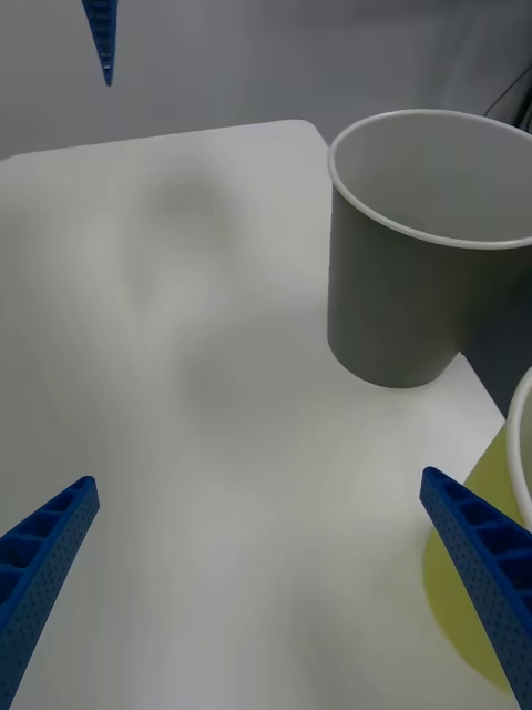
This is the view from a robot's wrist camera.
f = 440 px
Input: What's the distance from my viewpoint to the spot at pixel (502,21)? A rough figure will do.
Output: 67 in
Input: Of the spot at pixel (147,127) and the spot at pixel (163,434), which lies nearer to the camera?
Output: The spot at pixel (163,434)
Input: From where this photo was taken, how far away is the spot at pixel (413,28)? A rough figure will do.
Output: 65 in
Input: How far back from the spot at pixel (289,656) is the spot at pixel (48,418) along the optical axis? A rough figure will do.
Output: 5 in
Input: What's the camera's distance to the spot at pixel (463,222)? A rough figure will do.
Output: 19 in
Input: Next, the distance between the spot at pixel (147,127) and the spot at pixel (48,418). A rough figure will do.
Output: 60 in
Input: Could you tell me how far apart the spot at pixel (163,434) and the spot at pixel (463,222) really are? A rough figure will do.
Output: 16 in
